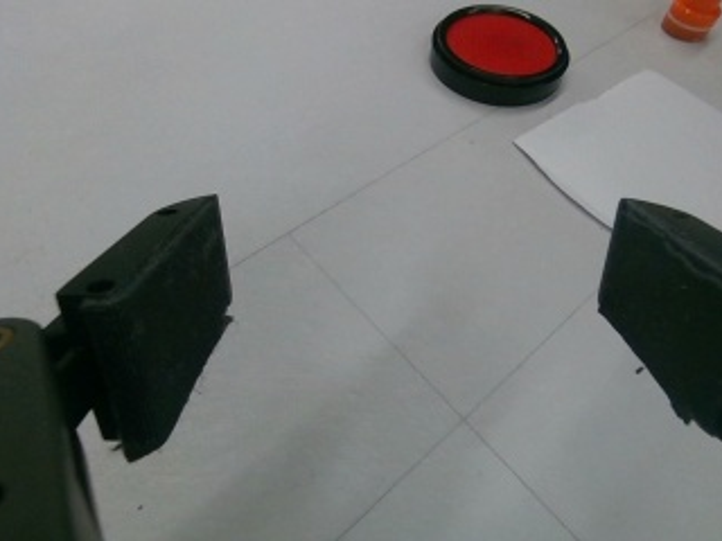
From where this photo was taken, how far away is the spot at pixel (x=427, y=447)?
14.4 cm
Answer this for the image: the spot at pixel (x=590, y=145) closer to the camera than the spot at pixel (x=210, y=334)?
no
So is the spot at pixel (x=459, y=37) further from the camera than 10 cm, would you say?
yes
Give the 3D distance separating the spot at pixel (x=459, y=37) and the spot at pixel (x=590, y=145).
8.5 cm
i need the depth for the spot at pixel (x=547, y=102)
23.6 cm
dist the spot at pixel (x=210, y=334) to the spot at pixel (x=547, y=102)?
20.9 cm
